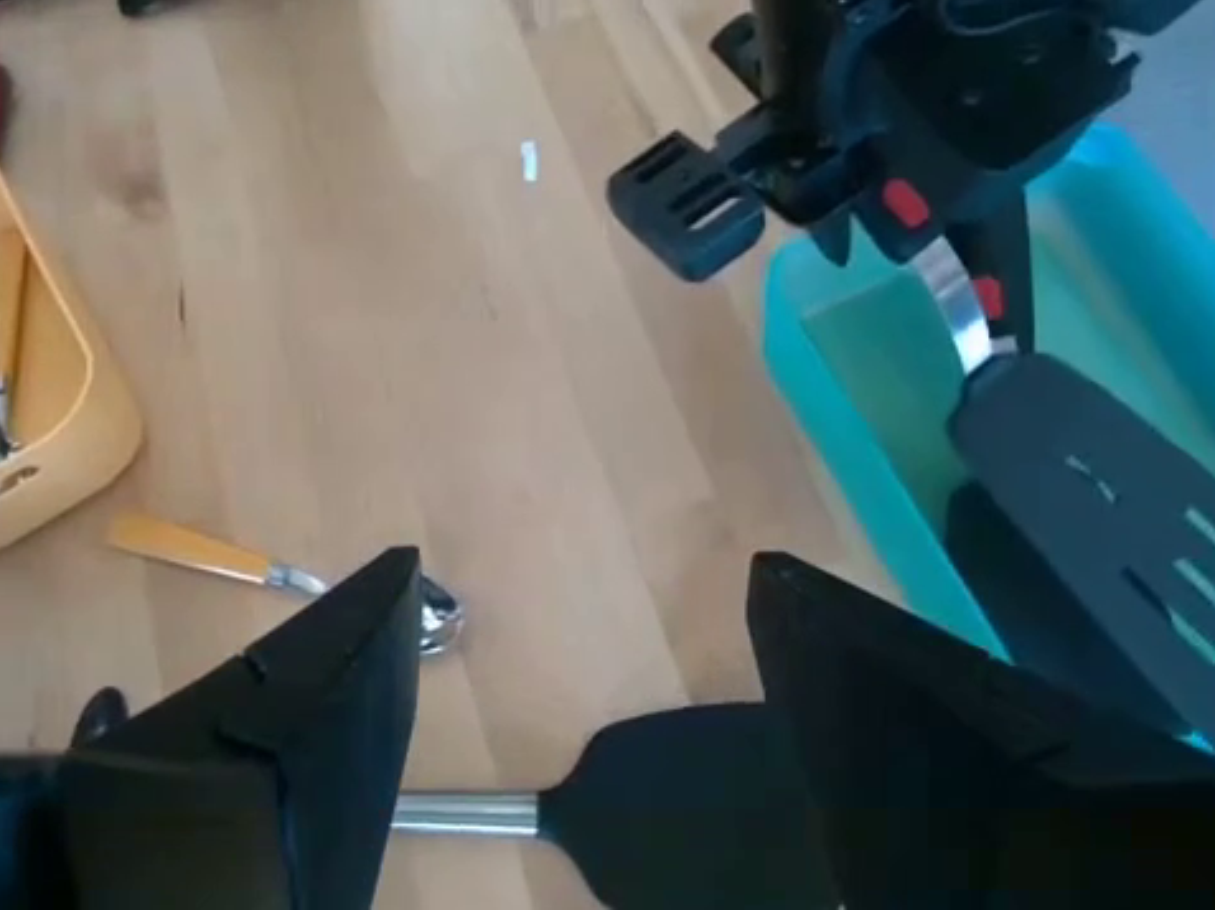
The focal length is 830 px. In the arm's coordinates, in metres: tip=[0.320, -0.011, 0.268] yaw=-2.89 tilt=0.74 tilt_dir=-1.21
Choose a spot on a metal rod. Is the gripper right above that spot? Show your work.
Metal rod: at (433, 812)
Spot straight below the gripper: (598, 719)
Offset right in the image ≈ -0.072 m
Offset up in the image ≈ -0.039 m
Image right, in the arm's axes = (cos(yaw), sin(yaw)) = (cos(-2.89), sin(-2.89)) = (-0.969, -0.249)
Image up, in the arm's axes = (-sin(yaw), cos(yaw)) = (0.249, -0.969)
Move = offset right × image right + offset up × image up = -0.072 × (-0.969, -0.249) + (-0.039) × (0.249, -0.969) = (0.060, 0.056) m
New position = tip + move = (0.320, -0.011) + (0.060, 0.056) = (0.380, 0.045) m
Length of the move = √(0.060² + 0.056²) = 0.082 m
Lined up (within 0.02 m)? 0.082 ≥ 0.02, so no
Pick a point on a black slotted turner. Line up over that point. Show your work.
Black slotted turner: at (1201, 590)
Spot straight below the gripper: (598, 719)
Offset right in the image ≈ 0.217 m
Offset up in the image ≈ 0.038 m
Image right, in the arm's axes = (cos(yaw), sin(yaw)) = (cos(-2.89), sin(-2.89)) = (-0.969, -0.249)
Image up, in the arm's axes = (-sin(yaw), cos(yaw)) = (0.249, -0.969)
Move = offset right × image right + offset up × image up = 0.217 × (-0.969, -0.249) + 0.038 × (0.249, -0.969) = (-0.201, -0.091) m
New position = tip + move = (0.320, -0.011) + (-0.201, -0.091) = (0.119, -0.102) m
Length of the move = √((-0.201)² + (-0.091)²) = 0.221 m
Lined up to begin with (within 0.02 m)? 0.221 ≥ 0.02, so no
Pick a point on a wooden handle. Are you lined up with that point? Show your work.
Wooden handle: at (156, 540)
Spot straight below the gripper: (598, 719)
Offset right in the image ≈ -0.219 m
Offset up in the image ≈ 0.084 m
Image right, in the arm's axes = (cos(yaw), sin(yaw)) = (cos(-2.89), sin(-2.89)) = (-0.969, -0.249)
Image up, in the arm's axes = (-sin(yaw), cos(yaw)) = (0.249, -0.969)
Move = offset right × image right + offset up × image up = -0.219 × (-0.969, -0.249) + 0.084 × (0.249, -0.969) = (0.233, -0.027) m
New position = tip + move = (0.320, -0.011) + (0.233, -0.027) = (0.553, -0.038) m
Length of the move = √(0.233² + (-0.027)²) = 0.235 m
Lined up (within 0.02 m)? 0.235 ≥ 0.02, so no
